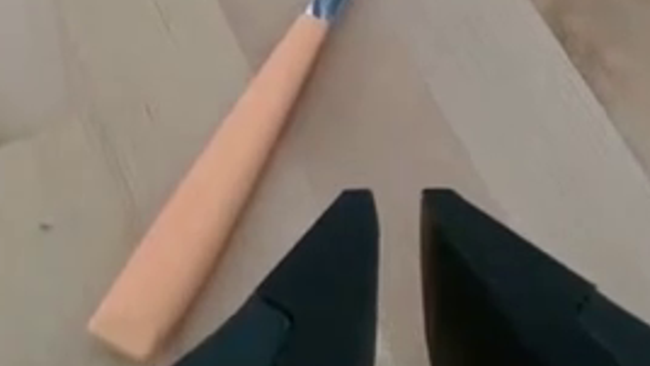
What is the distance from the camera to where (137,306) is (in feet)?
0.67

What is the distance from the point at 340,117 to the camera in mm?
238

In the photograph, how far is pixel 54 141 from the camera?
230 mm

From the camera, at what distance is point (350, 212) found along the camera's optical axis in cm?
9.7

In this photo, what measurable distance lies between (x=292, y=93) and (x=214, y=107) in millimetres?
25

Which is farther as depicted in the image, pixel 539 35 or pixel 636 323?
pixel 539 35

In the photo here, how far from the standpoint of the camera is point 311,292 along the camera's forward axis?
2.97 inches

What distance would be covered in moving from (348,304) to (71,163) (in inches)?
6.81

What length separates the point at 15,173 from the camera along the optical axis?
227mm

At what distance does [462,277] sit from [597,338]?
0.82 inches

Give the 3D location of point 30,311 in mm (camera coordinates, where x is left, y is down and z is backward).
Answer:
(78, 34, -214)

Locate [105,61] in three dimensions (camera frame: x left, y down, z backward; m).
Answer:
(0.067, -0.037, -0.240)

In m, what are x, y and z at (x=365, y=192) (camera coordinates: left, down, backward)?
(-0.006, 0.001, -0.111)

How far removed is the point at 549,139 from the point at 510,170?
0.055 ft

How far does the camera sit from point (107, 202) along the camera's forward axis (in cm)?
22.5

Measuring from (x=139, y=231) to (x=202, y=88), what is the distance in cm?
4.7

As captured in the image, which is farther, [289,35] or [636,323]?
[289,35]

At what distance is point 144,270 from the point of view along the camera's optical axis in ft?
0.68

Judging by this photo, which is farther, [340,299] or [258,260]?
[258,260]

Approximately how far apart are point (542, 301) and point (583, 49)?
0.19 m

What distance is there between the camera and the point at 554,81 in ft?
0.81
